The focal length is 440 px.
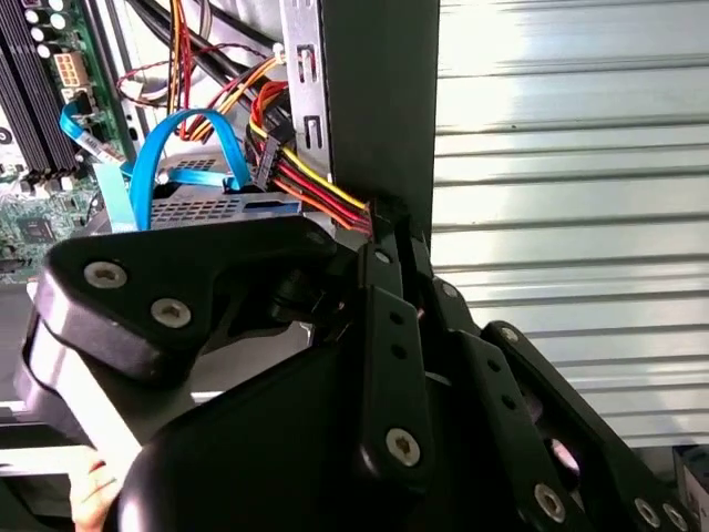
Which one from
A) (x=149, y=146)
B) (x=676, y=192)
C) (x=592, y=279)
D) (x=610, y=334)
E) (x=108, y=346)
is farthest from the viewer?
(x=610, y=334)

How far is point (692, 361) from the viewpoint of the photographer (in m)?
0.44

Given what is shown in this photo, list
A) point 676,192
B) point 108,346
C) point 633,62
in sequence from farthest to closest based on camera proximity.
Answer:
1. point 676,192
2. point 633,62
3. point 108,346

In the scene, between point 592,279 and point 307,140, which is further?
point 592,279

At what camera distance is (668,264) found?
15.02 inches

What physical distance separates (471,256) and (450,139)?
10.5 cm

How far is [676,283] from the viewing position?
39.2cm

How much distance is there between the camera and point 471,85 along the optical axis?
0.30 metres

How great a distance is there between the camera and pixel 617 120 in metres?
0.32

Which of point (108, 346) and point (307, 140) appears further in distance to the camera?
point (307, 140)

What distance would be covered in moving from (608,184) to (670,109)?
0.210 ft

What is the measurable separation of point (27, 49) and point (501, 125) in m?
0.31

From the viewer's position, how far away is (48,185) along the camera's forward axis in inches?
11.90

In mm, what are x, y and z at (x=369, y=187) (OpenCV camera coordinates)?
(6, -27, 159)

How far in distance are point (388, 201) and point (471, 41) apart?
0.19m

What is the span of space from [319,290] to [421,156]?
6.6 cm

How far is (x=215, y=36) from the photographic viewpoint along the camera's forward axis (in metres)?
0.28

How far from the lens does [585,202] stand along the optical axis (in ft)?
1.15

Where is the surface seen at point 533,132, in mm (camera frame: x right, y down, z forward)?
(133, -97, 322)

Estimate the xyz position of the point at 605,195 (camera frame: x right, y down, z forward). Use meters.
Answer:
(0.202, -0.055, 0.348)

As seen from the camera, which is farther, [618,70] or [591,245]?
[591,245]

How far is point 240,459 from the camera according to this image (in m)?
0.06
